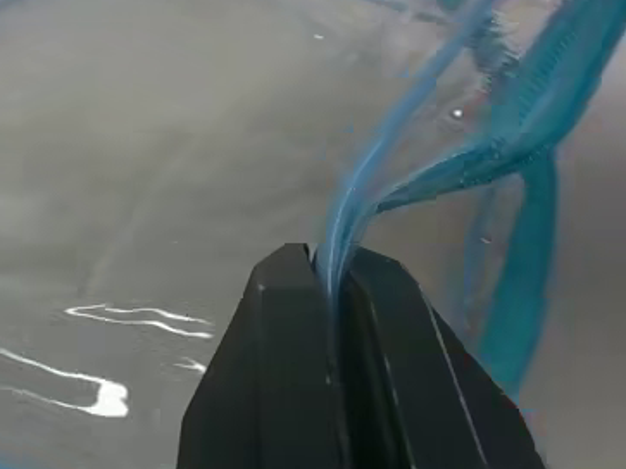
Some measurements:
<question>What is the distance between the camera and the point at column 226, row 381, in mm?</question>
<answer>The point at column 226, row 381 sits about 66mm away.</answer>
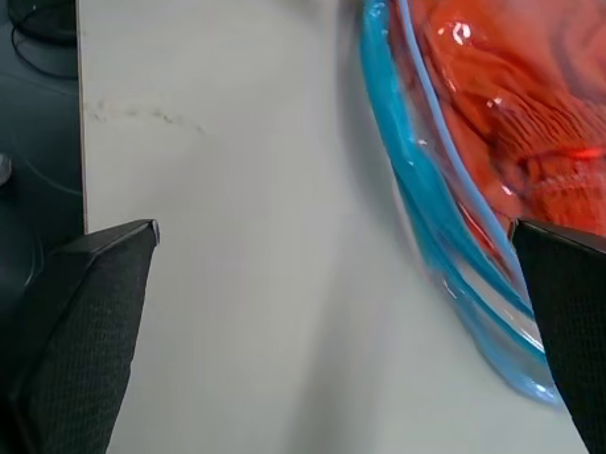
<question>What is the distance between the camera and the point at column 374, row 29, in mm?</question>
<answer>The point at column 374, row 29 sits about 244mm away.</answer>
